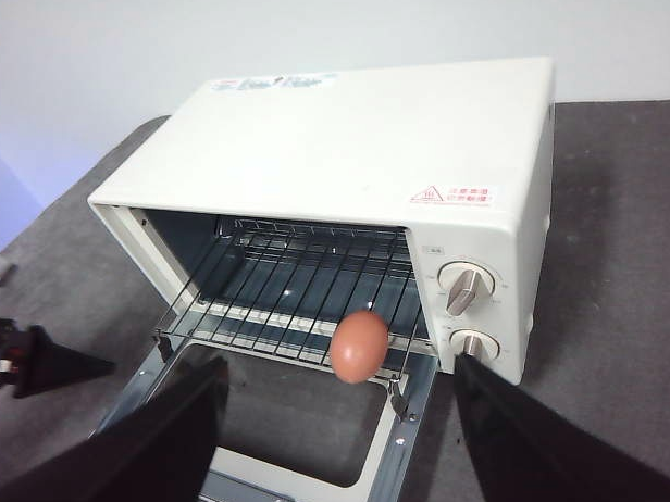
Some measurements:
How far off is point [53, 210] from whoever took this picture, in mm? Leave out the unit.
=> 858
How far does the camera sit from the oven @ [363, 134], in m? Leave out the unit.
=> 0.383
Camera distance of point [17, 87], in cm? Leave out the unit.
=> 107.6
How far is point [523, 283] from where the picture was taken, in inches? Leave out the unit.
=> 13.1
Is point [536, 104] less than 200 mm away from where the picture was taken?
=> No
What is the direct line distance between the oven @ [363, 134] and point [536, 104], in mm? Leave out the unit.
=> 126
